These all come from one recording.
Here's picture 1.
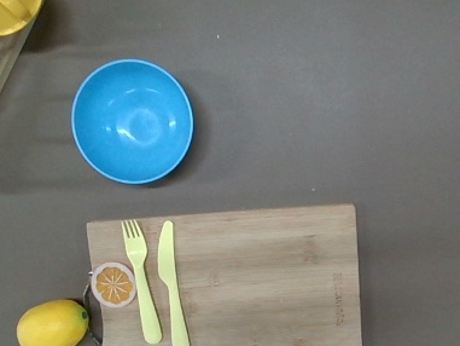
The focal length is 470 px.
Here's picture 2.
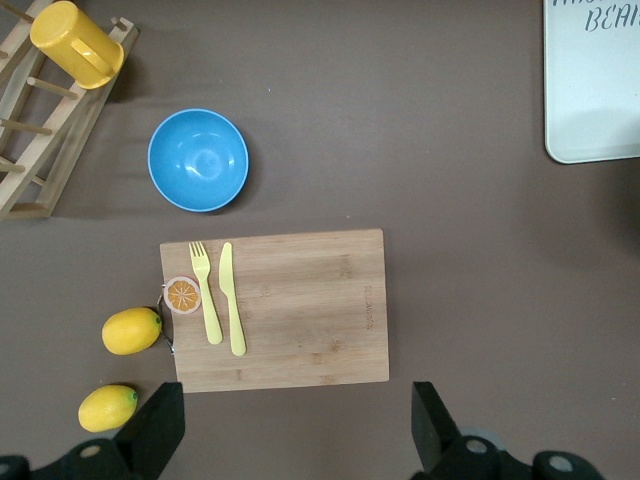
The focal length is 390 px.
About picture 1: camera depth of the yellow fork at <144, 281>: 575 millimeters
